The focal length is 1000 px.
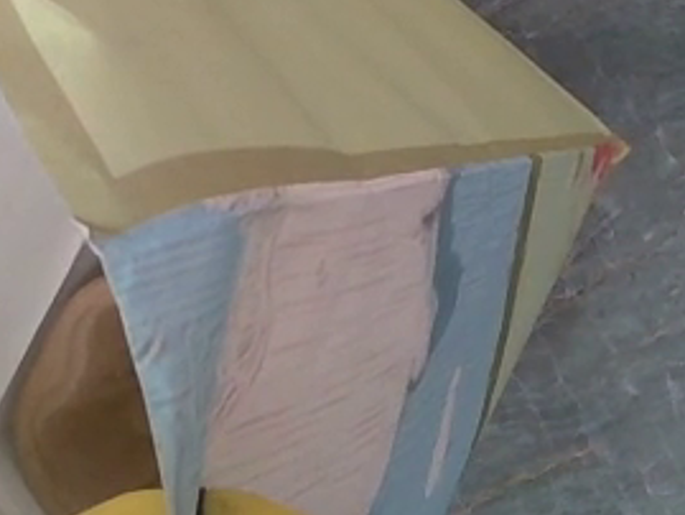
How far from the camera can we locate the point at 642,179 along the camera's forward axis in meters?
0.365

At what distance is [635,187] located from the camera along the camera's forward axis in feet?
1.198

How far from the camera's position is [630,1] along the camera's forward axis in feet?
1.231

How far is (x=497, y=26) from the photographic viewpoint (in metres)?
0.384

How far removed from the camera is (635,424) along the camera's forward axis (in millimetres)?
355

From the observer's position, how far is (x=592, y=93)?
0.373 meters

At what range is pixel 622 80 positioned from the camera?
14.63 inches

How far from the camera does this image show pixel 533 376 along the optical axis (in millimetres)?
363
